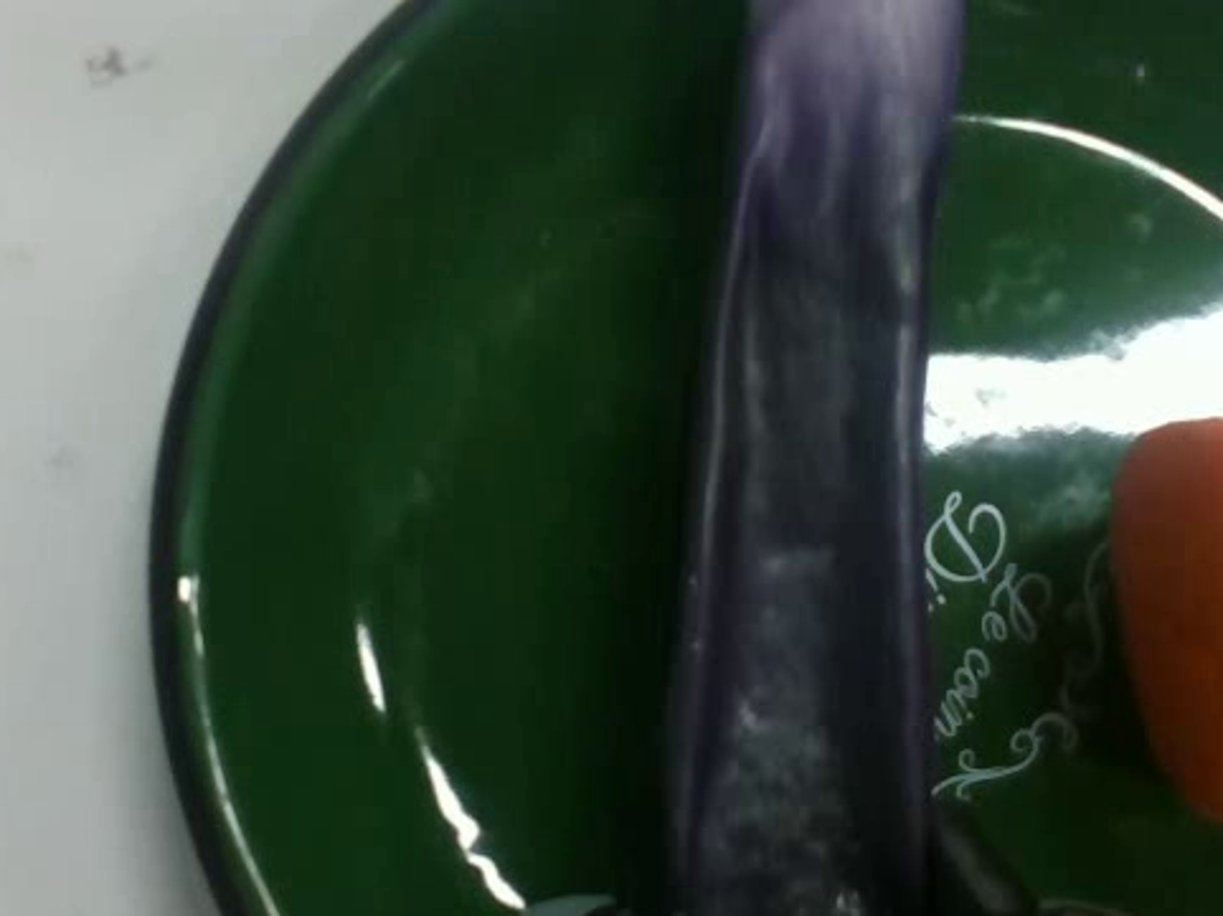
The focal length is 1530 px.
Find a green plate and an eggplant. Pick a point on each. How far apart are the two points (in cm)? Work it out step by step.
Green plate: at (419, 516), depth ≈ 22.5 cm
Eggplant: at (803, 686), depth ≈ 17.5 cm
Gap in the image plane ≈ 5.3 cm
Depth gap = 22.5 − 17.5 = 5.0 cm
Total distance = √(gap in the image plane² + depth gap²) = √(5.3² + 5.0²) = 7.3 cm
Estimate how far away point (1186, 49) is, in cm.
22.7
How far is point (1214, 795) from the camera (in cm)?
19.3
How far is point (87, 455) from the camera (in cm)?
23.2
